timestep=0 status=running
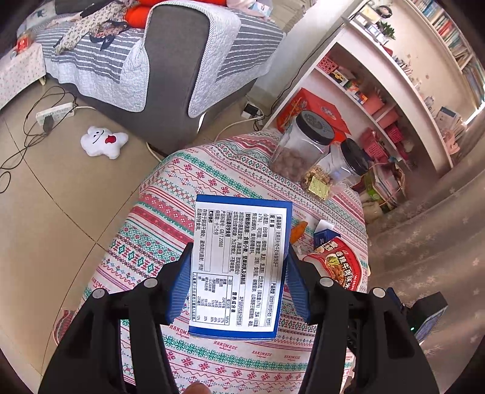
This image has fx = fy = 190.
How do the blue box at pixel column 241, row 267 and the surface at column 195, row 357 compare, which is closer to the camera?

the blue box at pixel column 241, row 267

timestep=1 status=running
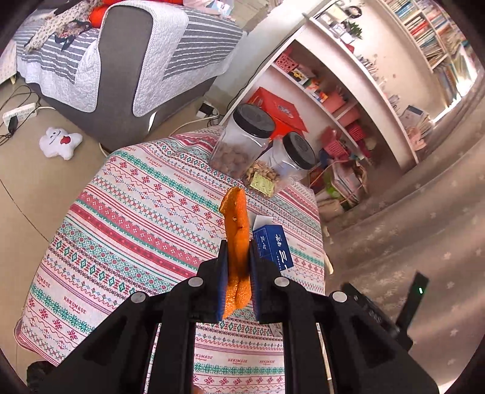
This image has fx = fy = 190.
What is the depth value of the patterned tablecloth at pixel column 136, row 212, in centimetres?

28.5 centimeters

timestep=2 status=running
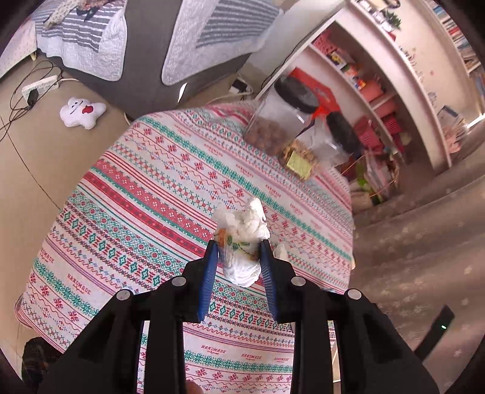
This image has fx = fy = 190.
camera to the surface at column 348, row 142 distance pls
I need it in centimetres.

29.3 centimeters

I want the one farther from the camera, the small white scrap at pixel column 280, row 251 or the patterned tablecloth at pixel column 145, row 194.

the small white scrap

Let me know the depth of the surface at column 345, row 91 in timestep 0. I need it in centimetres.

75.6 centimeters

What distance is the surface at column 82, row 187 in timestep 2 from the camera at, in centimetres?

20.0 centimeters

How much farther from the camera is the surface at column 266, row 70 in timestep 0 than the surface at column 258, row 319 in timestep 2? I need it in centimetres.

56.2 centimeters

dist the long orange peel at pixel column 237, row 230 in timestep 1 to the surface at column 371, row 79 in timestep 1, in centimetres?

78.2 centimeters

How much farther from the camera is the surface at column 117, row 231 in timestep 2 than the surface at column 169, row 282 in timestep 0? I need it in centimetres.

13.3 centimeters

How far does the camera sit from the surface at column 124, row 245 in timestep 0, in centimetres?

23.5 centimeters

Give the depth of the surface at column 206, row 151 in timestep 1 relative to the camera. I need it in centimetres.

45.4 centimeters

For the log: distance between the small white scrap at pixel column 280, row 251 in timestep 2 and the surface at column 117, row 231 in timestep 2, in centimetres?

26.1 centimeters

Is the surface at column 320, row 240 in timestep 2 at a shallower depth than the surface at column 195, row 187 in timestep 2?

no

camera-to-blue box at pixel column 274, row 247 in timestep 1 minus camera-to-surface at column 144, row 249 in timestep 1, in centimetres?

11.0 centimeters

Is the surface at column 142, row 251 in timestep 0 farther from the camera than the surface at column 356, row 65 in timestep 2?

no

